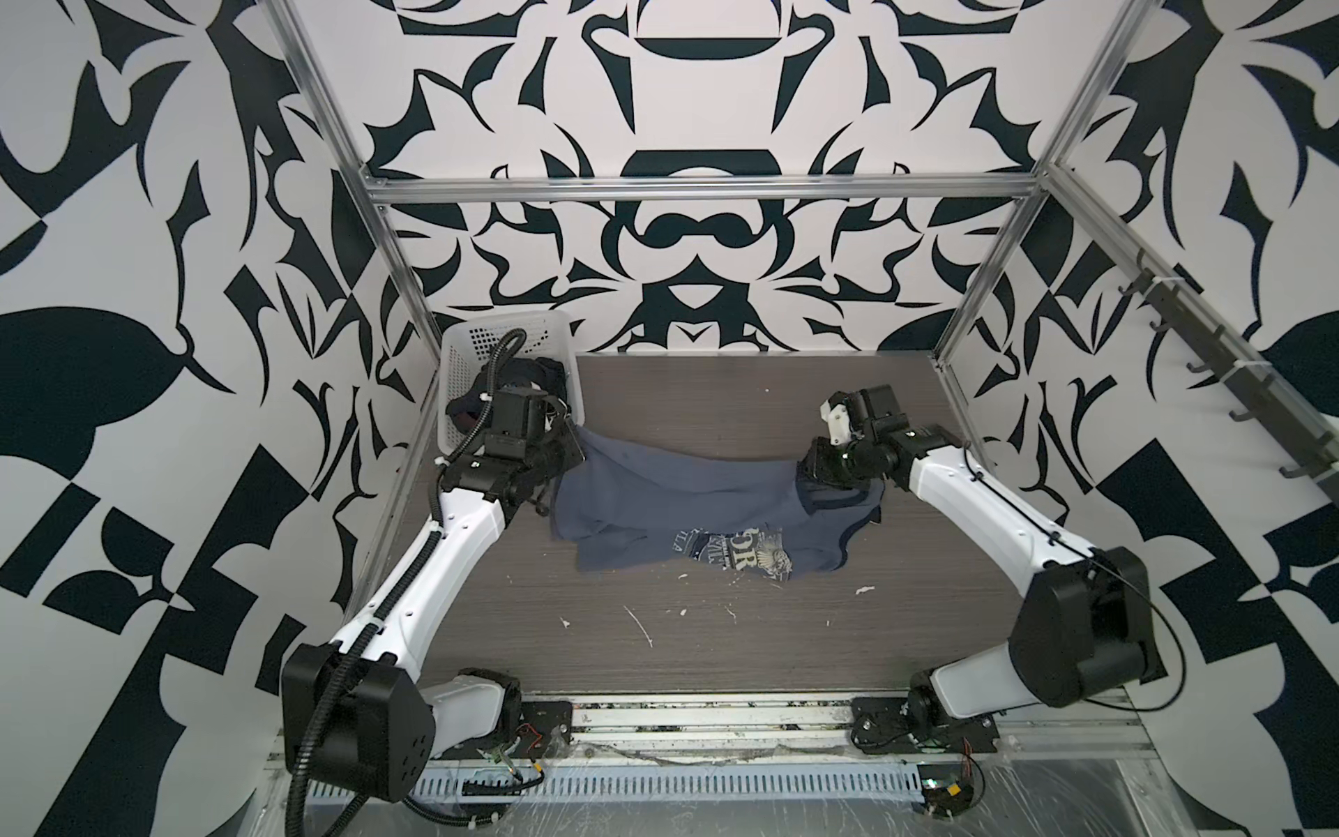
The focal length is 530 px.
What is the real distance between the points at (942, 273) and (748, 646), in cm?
85.3
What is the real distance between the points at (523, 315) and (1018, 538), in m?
1.01
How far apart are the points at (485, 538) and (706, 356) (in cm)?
82.2
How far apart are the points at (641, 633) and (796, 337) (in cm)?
74.8
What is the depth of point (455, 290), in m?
1.14
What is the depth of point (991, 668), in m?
0.56
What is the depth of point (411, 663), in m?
0.43
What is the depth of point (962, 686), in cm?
60.9
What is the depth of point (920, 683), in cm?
68.2
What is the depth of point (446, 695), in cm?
54.2
